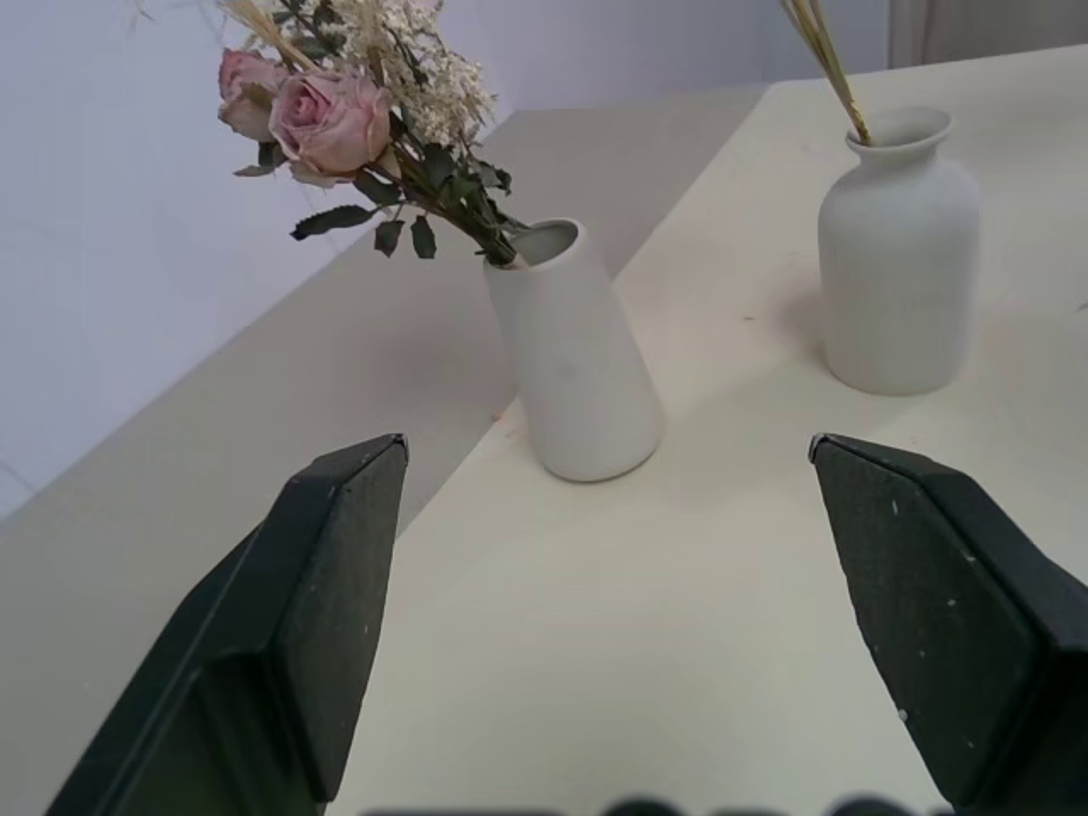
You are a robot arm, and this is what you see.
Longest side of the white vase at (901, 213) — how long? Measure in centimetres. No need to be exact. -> Roughly 15 centimeters at its longest.
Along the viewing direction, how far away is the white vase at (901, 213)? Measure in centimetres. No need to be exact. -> It's 31 centimeters away.
